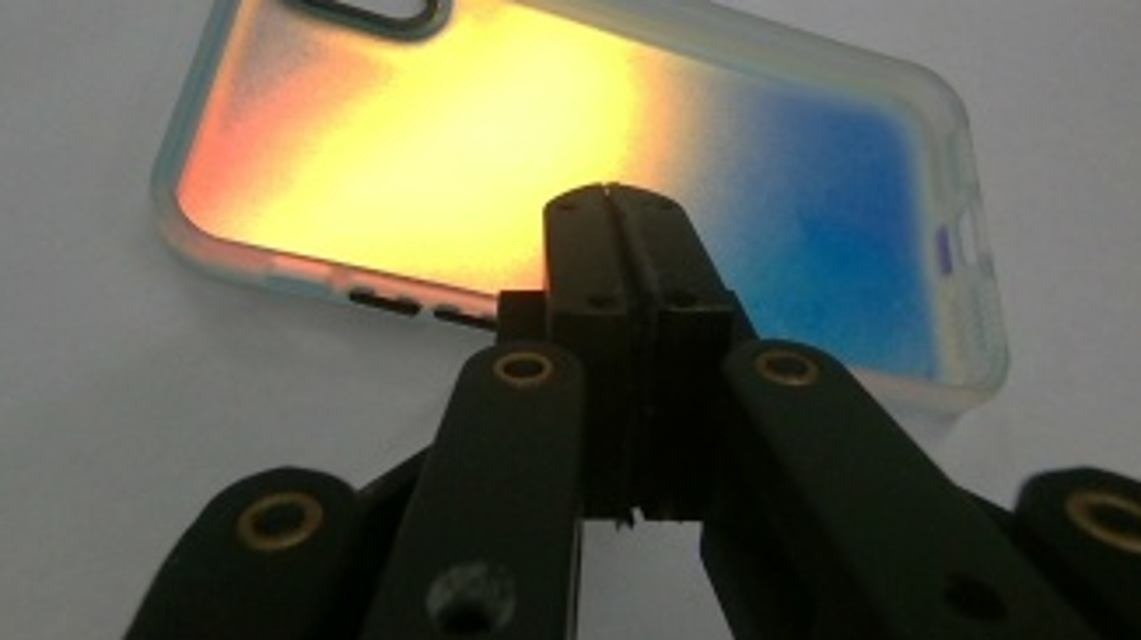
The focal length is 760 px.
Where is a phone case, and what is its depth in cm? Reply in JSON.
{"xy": [376, 145], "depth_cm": 13.3}
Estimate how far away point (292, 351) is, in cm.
11.6
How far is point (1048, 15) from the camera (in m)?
0.198
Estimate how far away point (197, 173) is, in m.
0.122
